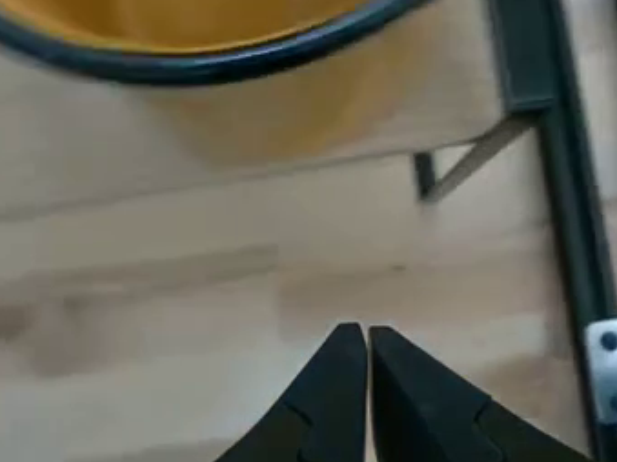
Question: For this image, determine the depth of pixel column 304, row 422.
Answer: ~6.8 centimeters

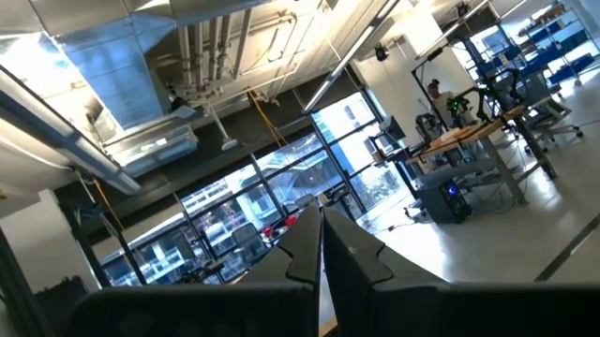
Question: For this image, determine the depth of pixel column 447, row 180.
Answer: ~384.2 centimeters

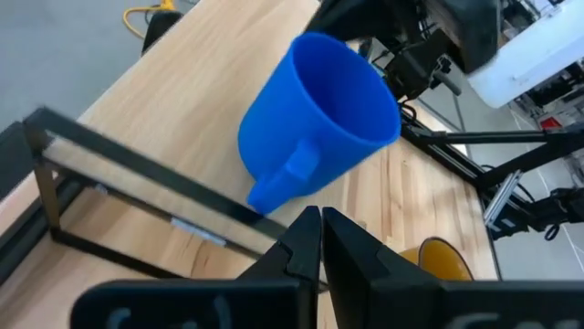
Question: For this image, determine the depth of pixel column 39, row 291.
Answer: ~24.3 centimeters

